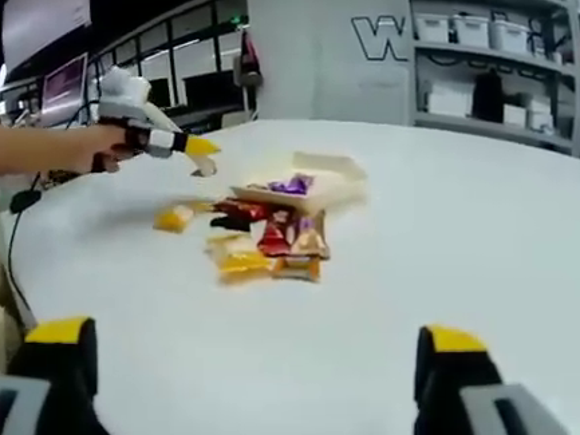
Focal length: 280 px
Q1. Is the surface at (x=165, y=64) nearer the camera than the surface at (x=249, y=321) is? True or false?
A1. false

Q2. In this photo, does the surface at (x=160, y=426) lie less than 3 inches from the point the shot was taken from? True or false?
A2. false

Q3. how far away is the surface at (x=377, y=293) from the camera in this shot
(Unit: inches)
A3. 9.0 inches

